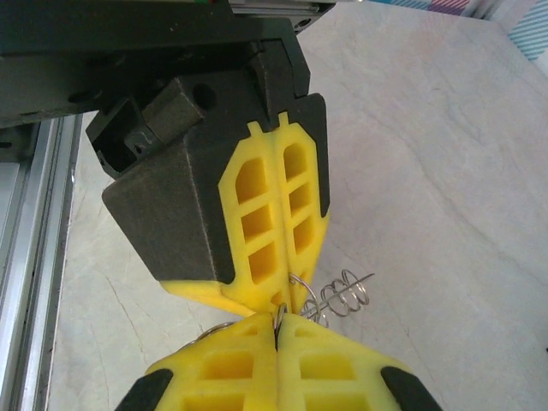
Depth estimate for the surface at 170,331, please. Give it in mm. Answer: 230 mm
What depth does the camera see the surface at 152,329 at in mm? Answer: 228 mm
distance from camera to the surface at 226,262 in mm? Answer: 80 mm
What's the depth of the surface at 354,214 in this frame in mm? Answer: 322 mm
